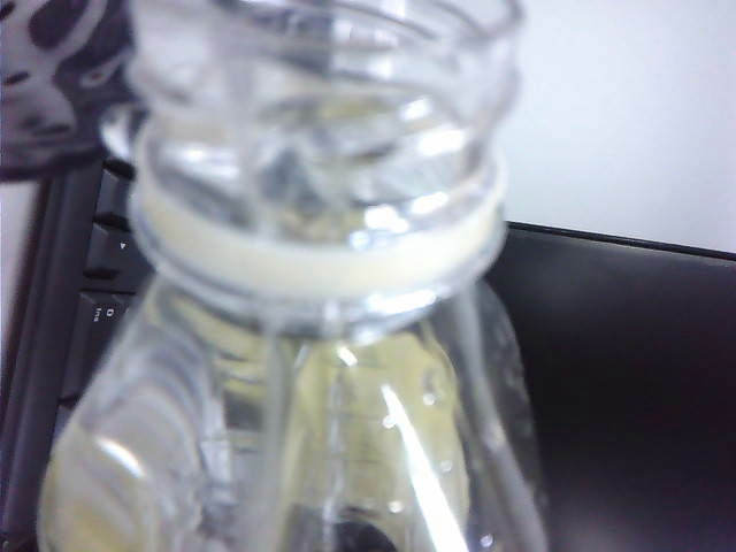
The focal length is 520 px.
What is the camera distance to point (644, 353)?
0.622 feet

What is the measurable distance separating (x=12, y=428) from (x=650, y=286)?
22.3 cm

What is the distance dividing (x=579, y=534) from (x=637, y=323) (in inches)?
3.04

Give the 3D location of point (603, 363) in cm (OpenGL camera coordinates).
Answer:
(8.3, -3.3, -19.1)

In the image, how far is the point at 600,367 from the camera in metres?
0.191

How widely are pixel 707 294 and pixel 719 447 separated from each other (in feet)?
0.176

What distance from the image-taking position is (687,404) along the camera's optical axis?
0.611 ft

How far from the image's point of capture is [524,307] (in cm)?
19.7

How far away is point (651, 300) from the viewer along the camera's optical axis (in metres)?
0.192

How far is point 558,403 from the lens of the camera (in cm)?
19.1

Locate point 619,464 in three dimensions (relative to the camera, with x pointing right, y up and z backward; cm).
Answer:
(8.7, -6.7, -18.7)

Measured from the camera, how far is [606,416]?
0.189 meters

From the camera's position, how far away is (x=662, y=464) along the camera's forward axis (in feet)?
0.607

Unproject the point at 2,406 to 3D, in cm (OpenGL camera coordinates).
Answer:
(-11.9, -4.2, -16.8)

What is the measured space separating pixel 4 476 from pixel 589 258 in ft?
0.697

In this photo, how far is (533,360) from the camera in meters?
0.194

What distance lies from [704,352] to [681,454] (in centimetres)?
3.7

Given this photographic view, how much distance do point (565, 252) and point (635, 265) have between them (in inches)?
0.99
